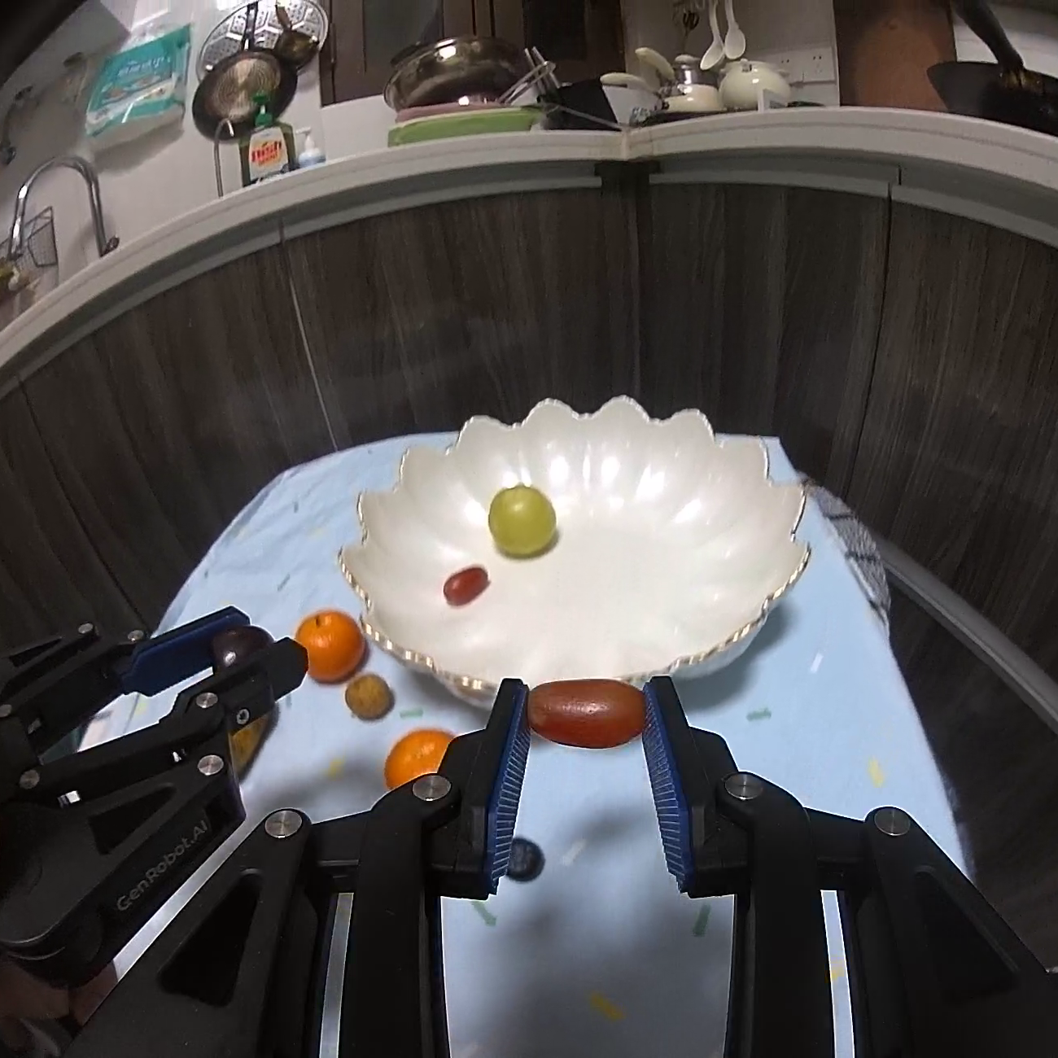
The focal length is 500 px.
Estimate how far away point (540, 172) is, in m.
0.474
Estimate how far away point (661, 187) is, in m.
0.487
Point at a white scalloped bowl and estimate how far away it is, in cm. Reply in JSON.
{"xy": [674, 553], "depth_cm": 34.7}
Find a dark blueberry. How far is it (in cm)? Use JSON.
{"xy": [525, 854], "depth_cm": 19.2}
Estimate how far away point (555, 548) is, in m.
0.357
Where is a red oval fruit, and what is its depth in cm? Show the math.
Pixel: (592, 714)
Edges: (585, 679), (585, 747)
Span in pixels = 747 - 679 = 68 px
Actual span ~ 1.6 cm
Depth = focal length * actual span / span in pixels = 500 * 1.6 / 68 = 11.8 cm
